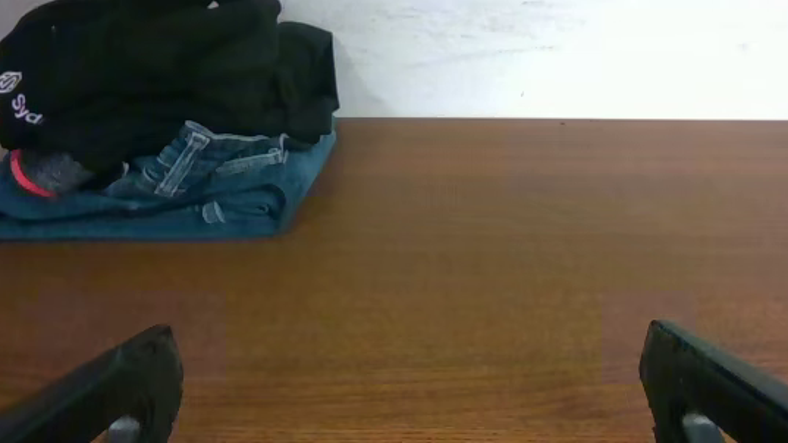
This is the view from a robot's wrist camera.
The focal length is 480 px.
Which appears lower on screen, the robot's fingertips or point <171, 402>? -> point <171, 402>
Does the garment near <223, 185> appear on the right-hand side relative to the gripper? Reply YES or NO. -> NO
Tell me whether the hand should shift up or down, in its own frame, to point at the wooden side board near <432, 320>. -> down
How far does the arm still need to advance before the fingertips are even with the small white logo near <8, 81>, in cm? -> approx. 27.9 cm
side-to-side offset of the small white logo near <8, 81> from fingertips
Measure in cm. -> 30.6 cm left
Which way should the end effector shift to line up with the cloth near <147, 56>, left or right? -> left
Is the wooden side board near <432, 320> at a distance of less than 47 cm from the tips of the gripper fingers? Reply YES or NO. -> YES
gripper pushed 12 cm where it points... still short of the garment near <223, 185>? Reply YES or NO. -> YES
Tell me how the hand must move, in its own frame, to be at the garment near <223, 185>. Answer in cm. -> 15.9 cm left; 10.5 cm down; 28.1 cm forward
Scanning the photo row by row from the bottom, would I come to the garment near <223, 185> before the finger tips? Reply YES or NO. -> NO
